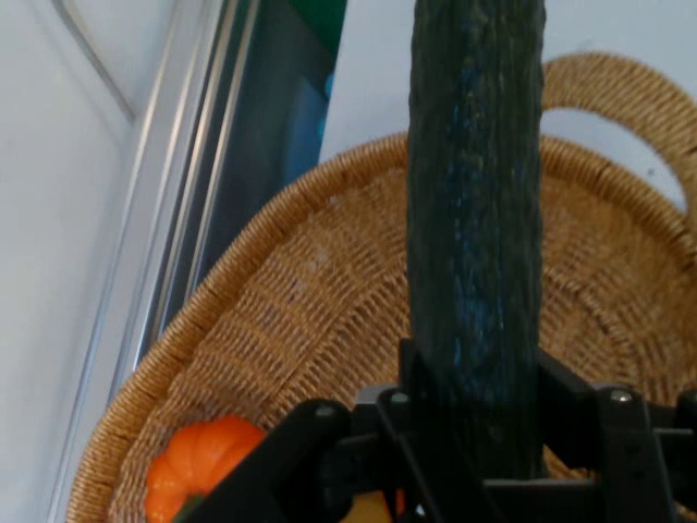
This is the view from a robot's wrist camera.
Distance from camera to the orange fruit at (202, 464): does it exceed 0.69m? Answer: No.
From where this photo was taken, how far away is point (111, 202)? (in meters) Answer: 0.524
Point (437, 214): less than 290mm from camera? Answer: Yes.
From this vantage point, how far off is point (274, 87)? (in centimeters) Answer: 62.4
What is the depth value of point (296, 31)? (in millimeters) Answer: 650
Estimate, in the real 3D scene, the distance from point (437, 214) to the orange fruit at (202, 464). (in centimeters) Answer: 23.8
